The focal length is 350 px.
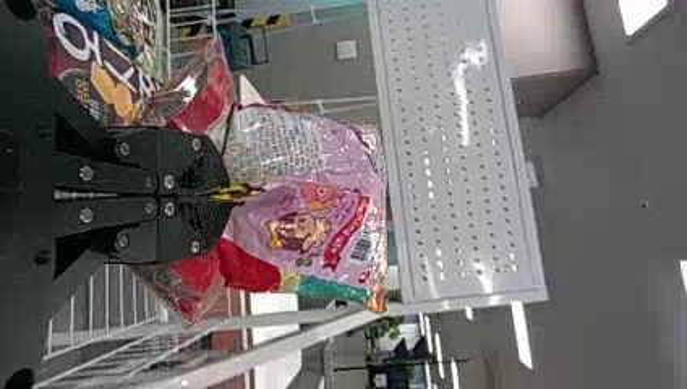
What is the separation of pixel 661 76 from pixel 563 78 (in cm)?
58.7

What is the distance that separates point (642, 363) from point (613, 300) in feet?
1.210

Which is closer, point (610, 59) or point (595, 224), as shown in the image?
point (610, 59)

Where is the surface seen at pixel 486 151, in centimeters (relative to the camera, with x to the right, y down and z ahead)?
(19.4, -5.8, 49.5)

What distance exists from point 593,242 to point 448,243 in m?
2.482

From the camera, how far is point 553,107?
2.745 m

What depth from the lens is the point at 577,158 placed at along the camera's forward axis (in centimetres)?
248.7

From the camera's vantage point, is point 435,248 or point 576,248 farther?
point 576,248

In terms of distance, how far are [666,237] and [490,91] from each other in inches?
77.02

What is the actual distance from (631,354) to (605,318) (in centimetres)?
25.3

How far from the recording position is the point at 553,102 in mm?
2670

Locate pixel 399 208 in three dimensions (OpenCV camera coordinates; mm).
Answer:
(71, 21, 495)

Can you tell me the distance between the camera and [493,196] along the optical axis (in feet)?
1.598

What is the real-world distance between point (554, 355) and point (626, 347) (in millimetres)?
1044

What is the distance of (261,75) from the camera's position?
242.7 cm

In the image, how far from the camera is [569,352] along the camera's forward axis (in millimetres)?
2859

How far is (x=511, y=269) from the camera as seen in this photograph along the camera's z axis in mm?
474

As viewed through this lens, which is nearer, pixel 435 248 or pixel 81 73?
pixel 81 73

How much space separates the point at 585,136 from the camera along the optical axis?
2366 mm

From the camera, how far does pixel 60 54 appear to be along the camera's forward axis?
0.333 meters

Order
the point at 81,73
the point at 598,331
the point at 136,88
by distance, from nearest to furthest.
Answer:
the point at 81,73 < the point at 136,88 < the point at 598,331

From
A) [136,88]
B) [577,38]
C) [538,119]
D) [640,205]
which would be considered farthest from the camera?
[538,119]

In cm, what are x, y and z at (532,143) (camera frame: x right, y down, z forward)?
(163.2, -44.1, 311.4)
